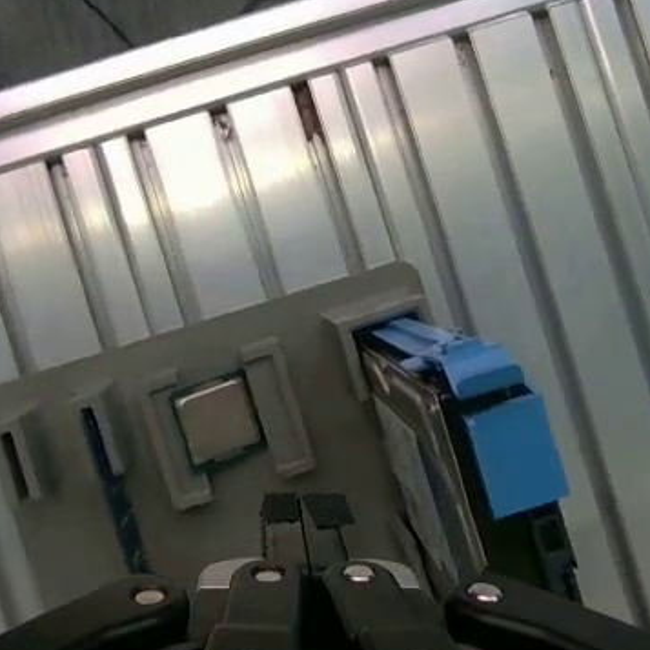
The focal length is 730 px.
1. 20 millimetres: is the square silver processor chip at <217, 421> wider than that? Answer yes or no.
yes
2. Compute the depth of the square silver processor chip at <217, 421> in camera coordinates.
roughly 317 millimetres
